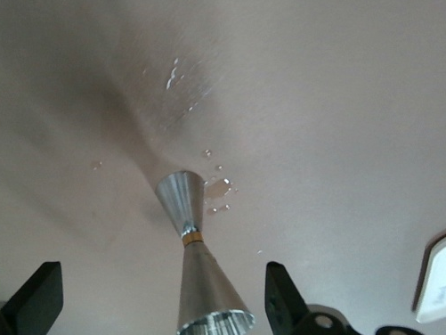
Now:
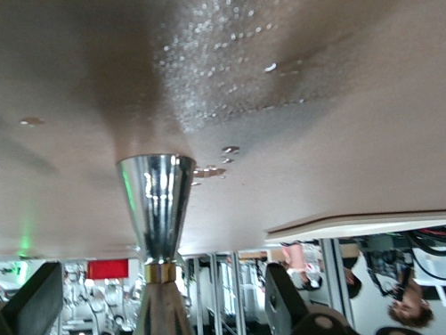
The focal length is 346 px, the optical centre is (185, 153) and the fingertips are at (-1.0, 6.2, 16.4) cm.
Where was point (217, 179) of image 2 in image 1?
[235, 195]
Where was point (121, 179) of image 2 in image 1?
[163, 205]
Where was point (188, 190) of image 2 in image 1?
[202, 196]
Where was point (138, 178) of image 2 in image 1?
[165, 193]
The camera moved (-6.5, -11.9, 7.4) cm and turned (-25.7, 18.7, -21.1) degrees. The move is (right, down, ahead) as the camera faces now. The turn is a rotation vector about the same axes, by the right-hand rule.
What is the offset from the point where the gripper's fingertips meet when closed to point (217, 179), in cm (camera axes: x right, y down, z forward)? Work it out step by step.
Same point in image 1: (235, 195)
Lens distortion: small
Corrected for the turn = (235, 195) rotated by (25.7, -18.7, 21.1) degrees = (132, 32)
Parallax in y = 32 - 179 = -147 px
Pixels from centre = 32 - 153 = -121 px
Depth = (focal length · move down - pixels from centre · move ahead) / parallax = (346 · (-11.9) - (-121) · 7.4) / (-147) = (-4117.4 - (-895.4)) / (-147) = -3222 / (-147) = 21.9 cm
Right of the camera = (x - centre x) · depth / focal length = (217 - 185) · 21.9 / 346 = 2.0 cm
Down from the camera = (y - centre y) · depth / focal length = (179 - 153) · 21.9 / 346 = 1.6 cm
From the fingertips = (right, down, depth) - fingertips = (2.0, 1.6, 21.9) - (-1.0, 6.2, 16.4) = (3.0, -4.6, 5.5) cm
Between the fingers? no
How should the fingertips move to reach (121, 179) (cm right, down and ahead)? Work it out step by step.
Same point in image 1: (163, 205)
Lens distortion: small
Corrected for the turn = (163, 205) rotated by (25.7, -18.7, 21.1) degrees = (51, 10)
Parallax in y = 10 - 179 = -169 px
Pixels from centre = 10 - 153 = -143 px
Depth = (focal length · move down - pixels from centre · move ahead) / parallax = (346 · (-11.9) - (-143) · 7.4) / (-169) = (-4117.4 - (-1058.2)) / (-169) = -3059.2 / (-169) = 18.1 cm
Right of the camera = (x - centre x) · depth / focal length = (121 - 185) · 18.1 / 346 = -3.3 cm
Down from the camera = (y - centre y) · depth / focal length = (179 - 153) · 18.1 / 346 = 1.4 cm
From the fingertips = (right, down, depth) - fingertips = (-3.3, 1.4, 18.1) - (-1.0, 6.2, 16.4) = (-2.3, -4.8, 1.7) cm
Between the fingers? no
